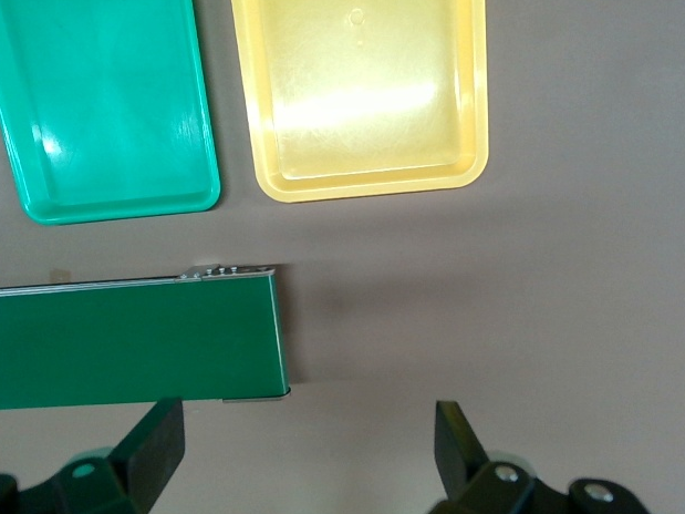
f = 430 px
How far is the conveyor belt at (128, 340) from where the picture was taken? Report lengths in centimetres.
Somewhere near 50.8 centimetres.
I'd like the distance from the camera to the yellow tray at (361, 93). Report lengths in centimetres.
Approximately 49.3 centimetres.
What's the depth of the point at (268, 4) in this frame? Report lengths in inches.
Its depth is about 18.8 inches.
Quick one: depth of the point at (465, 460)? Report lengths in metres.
Looks like 0.114 metres.
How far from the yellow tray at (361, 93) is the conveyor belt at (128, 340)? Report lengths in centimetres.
Roughly 40.0 centimetres.
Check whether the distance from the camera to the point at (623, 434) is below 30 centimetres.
No
